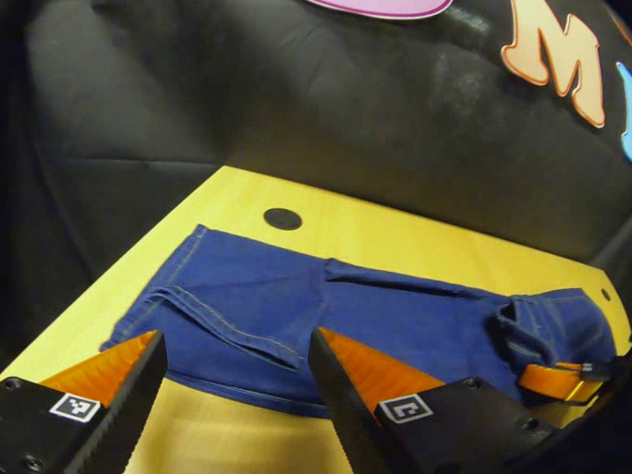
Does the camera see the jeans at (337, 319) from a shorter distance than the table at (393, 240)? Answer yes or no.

Yes.

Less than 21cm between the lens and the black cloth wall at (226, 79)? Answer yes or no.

No.

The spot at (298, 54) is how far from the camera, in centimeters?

~35.8cm.

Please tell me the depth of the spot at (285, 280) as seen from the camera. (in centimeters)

~27.9cm.

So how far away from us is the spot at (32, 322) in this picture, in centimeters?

~43.6cm.

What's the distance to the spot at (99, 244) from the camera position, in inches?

~20.3in.

